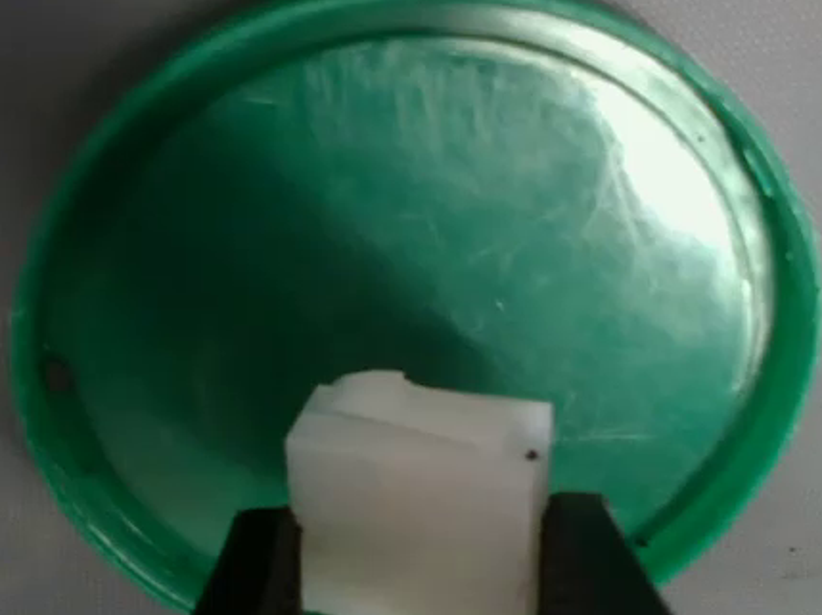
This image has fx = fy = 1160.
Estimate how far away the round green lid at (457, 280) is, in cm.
12.4
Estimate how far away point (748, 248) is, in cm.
12.7
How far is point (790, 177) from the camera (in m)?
0.127
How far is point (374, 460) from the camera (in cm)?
11.5
